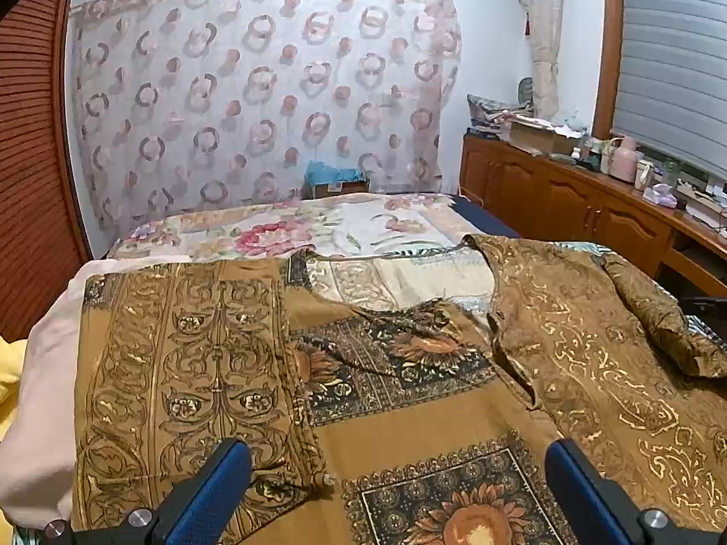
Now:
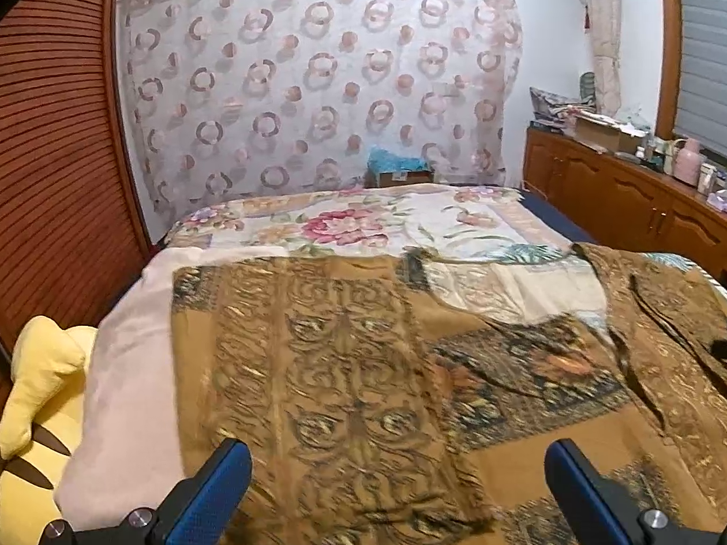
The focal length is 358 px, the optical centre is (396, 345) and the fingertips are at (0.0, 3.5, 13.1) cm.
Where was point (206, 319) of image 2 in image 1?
[104, 317]
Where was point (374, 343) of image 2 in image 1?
[243, 333]
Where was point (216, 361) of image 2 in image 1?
[107, 349]
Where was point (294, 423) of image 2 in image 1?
[167, 401]
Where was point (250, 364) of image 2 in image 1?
[135, 353]
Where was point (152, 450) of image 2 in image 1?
[57, 428]
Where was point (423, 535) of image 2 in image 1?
[265, 499]
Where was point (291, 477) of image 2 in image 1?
[157, 444]
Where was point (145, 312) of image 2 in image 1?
[66, 317]
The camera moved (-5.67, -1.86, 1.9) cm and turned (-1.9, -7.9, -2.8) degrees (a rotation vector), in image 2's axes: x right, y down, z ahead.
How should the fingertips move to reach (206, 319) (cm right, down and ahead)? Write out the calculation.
Match in image 1: (104, 317)
Lens distortion: too large to triangulate
Depth ≈ 18.0 cm
Right of the camera ≈ -10.7 cm
Down from the camera ≈ -1.5 cm
From the fingertips = (right, down, depth) − fingertips = (-10.7, -1.5, 18.0) − (0.0, 3.5, 13.1) = (-10.7, -5.0, 4.9) cm
Between the fingers? no
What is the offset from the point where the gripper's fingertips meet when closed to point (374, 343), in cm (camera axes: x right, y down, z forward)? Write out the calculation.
Match in image 1: (243, 333)
Lens distortion: too large to triangulate
Depth ≈ 21.9 cm
Right of the camera = (x − centre x) × depth / focal length = (374 − 396) × 21.9 / 358 = -1.3 cm
Down from the camera = (y − centre y) × depth / focal length = (343 − 345) × 21.9 / 358 = -0.1 cm
From the fingertips = (right, down, depth) − fingertips = (-1.3, -0.1, 21.9) − (0.0, 3.5, 13.1) = (-1.3, -3.6, 8.8) cm
Between the fingers? no
